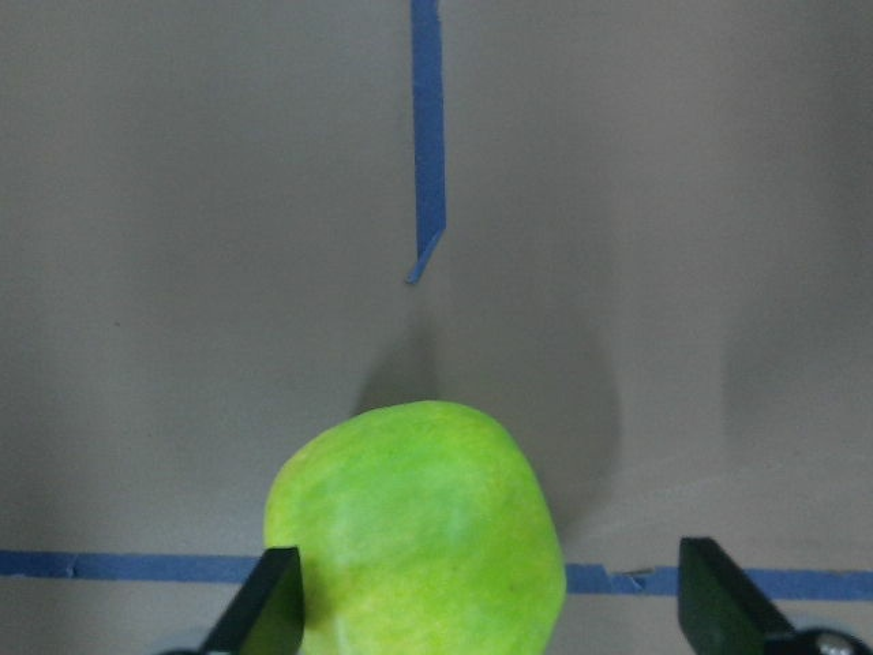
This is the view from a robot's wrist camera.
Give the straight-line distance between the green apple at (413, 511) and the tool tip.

Roughly 22 mm.

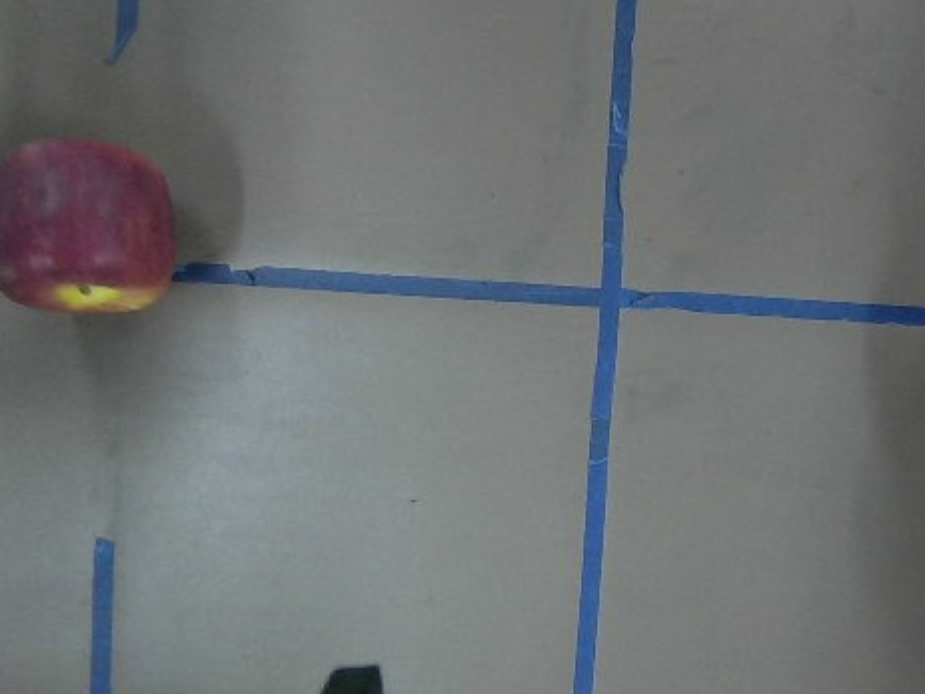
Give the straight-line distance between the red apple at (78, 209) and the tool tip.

Roughly 352 mm.

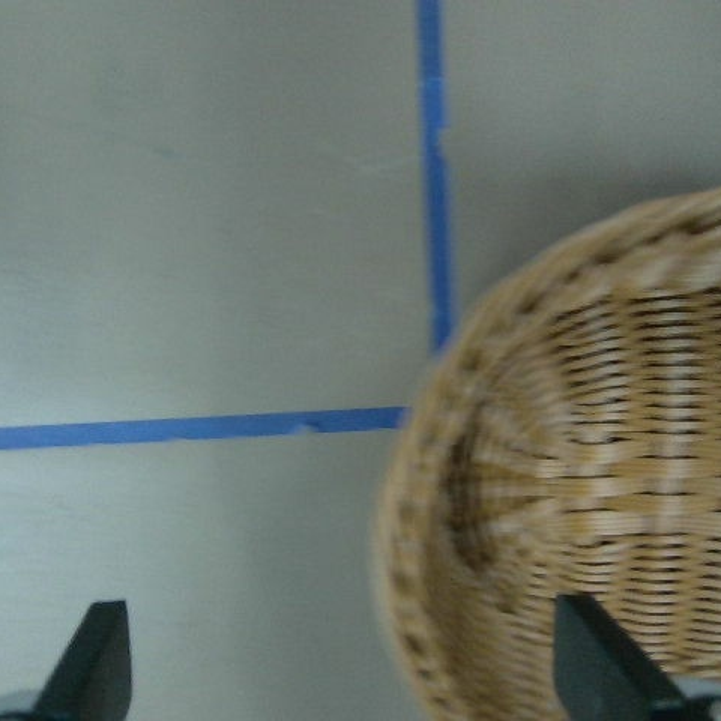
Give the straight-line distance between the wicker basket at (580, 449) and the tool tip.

Roughly 170 mm.

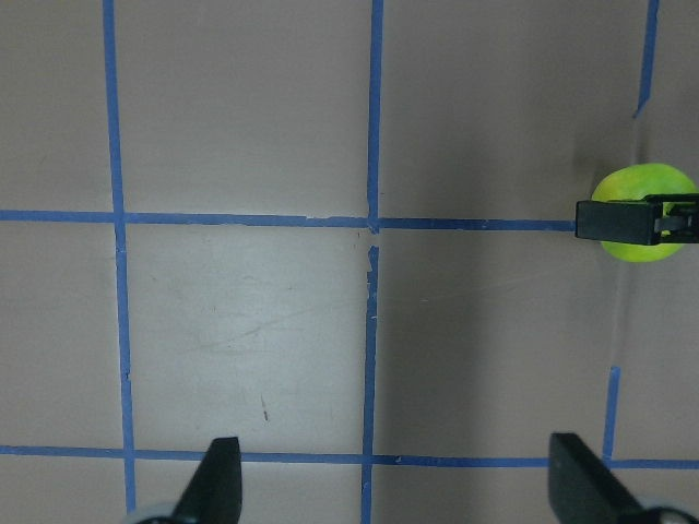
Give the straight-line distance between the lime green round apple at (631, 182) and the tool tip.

Roughly 362 mm.

